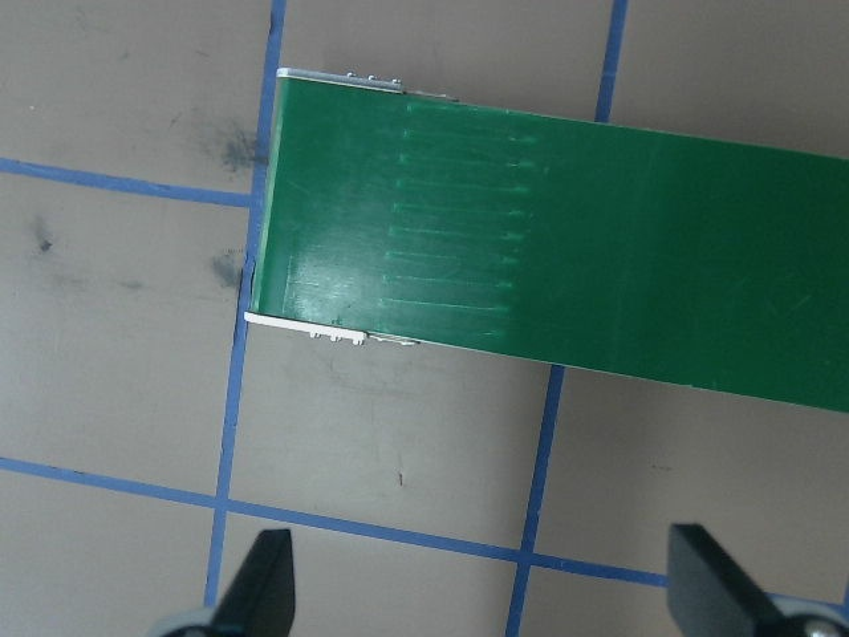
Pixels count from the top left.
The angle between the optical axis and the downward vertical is 8°.
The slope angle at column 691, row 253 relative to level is 2°.
